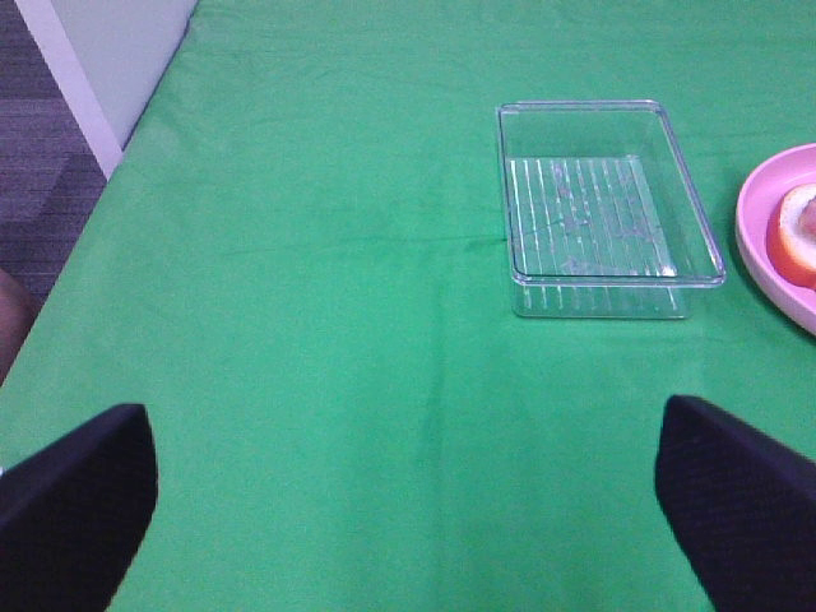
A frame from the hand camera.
Operator: Which side of the fingers is the slice on, and how far over? Answer in mm. A rough figure will do. Count right as positive.
Robot: 283
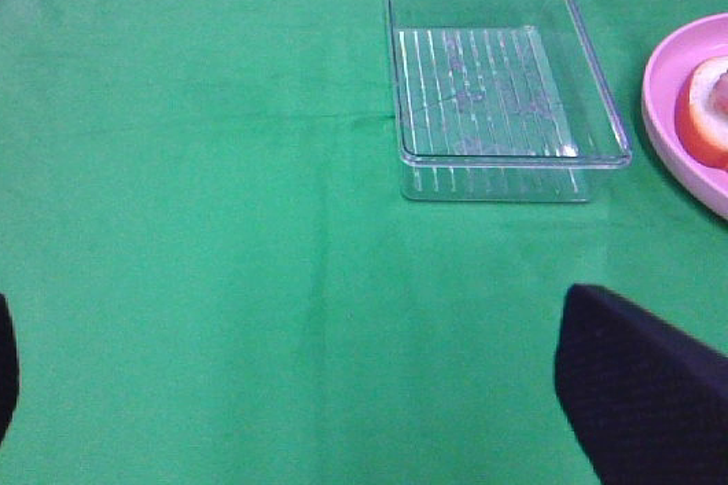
Operator: Which side of the fingers is the slice on, and how far over? Answer in mm. A rough figure will do. Use signs: + is right.
Robot: 282
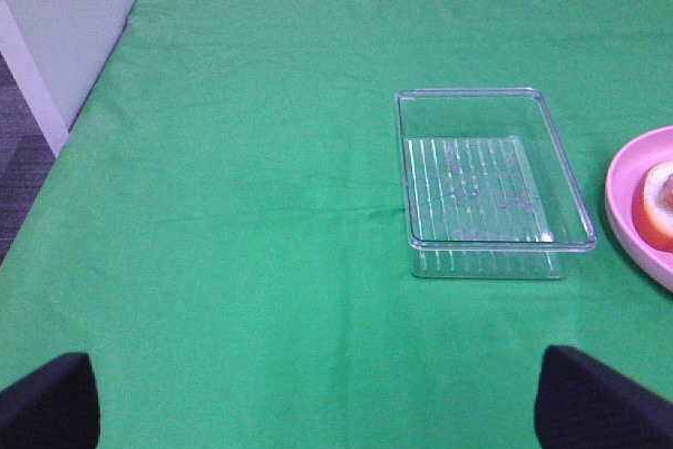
Operator: Which side of the fingers is the slice on, and how far over? Answer in mm. A rough figure will do. Count right as positive.
Robot: 282
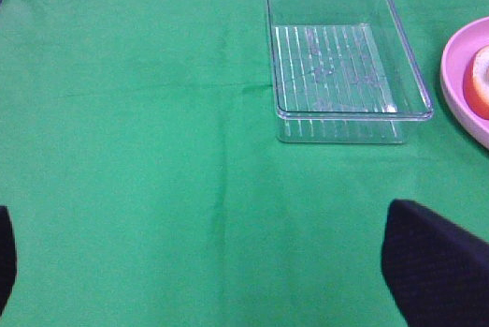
Operator: Which side of the fingers is the slice on, and how far over? Answer in mm. A rough figure will do. Use signs: + is right.
Robot: 282
